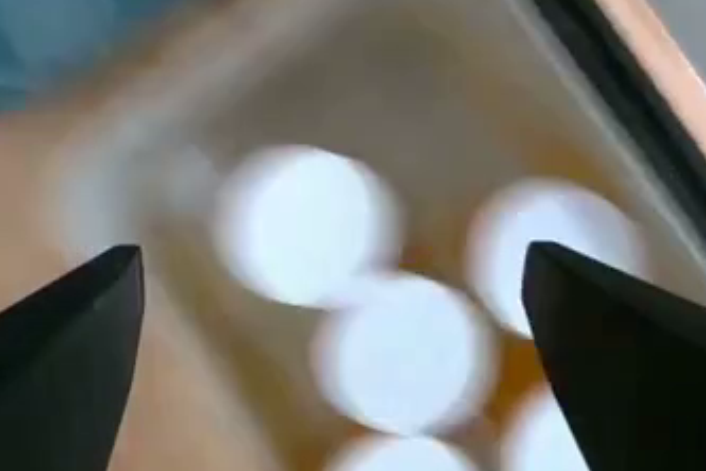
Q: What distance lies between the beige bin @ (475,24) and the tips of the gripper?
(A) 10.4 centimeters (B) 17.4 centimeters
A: B
